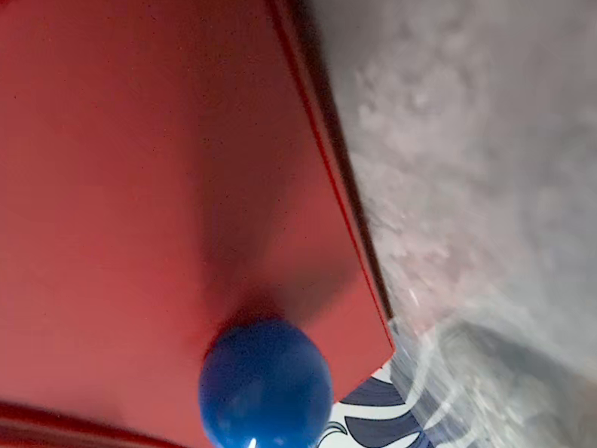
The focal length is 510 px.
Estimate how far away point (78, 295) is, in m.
0.080
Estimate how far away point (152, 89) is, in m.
0.064
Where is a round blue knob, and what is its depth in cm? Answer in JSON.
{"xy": [267, 399], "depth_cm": 10.1}
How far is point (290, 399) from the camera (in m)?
0.103
